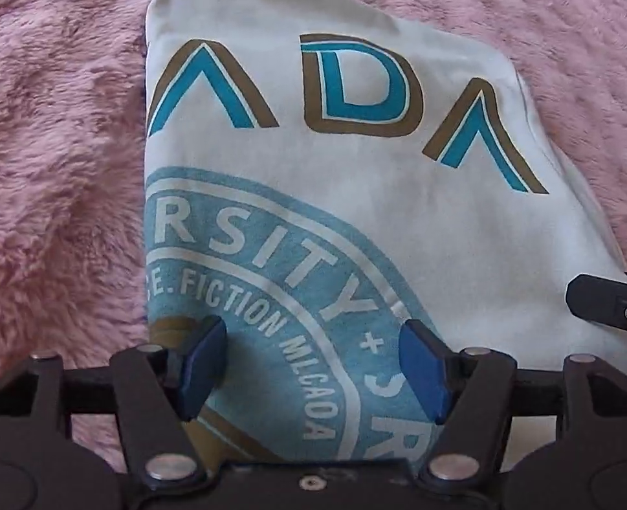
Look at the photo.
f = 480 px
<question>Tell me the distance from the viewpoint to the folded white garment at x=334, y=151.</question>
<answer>It's roughly 0.204 m from the lens.</answer>
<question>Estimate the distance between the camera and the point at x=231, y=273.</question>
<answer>I'd estimate 0.165 m.</answer>
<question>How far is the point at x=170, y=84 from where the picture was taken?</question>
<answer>The depth is 0.204 m.</answer>
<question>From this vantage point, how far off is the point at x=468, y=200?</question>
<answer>Roughly 0.212 m from the viewpoint.</answer>
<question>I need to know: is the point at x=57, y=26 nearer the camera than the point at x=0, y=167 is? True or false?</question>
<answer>False.</answer>
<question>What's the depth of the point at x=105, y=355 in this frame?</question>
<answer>It's 0.151 m away.</answer>
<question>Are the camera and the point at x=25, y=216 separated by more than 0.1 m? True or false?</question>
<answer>True.</answer>
